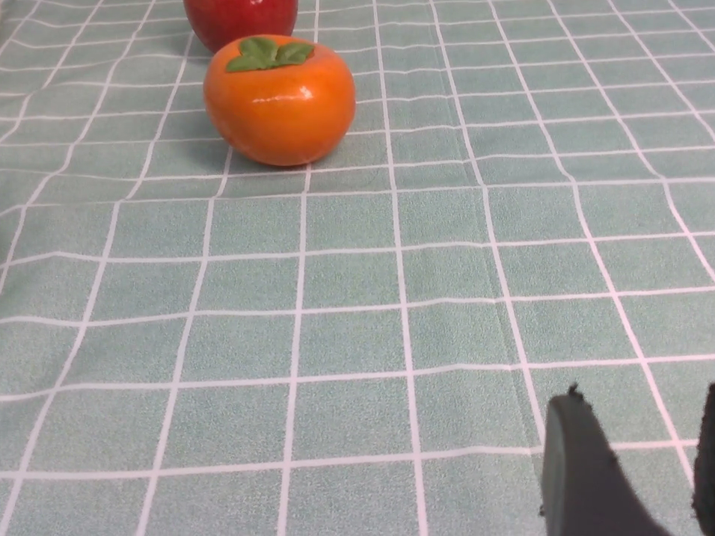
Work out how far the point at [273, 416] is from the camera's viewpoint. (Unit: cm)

It's 26.6 centimetres away.

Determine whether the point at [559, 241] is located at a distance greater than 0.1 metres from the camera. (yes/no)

yes

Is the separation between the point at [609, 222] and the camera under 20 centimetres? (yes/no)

no

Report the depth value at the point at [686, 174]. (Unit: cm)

The depth is 36.8 centimetres.

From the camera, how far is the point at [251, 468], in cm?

Close to 24.9 centimetres.

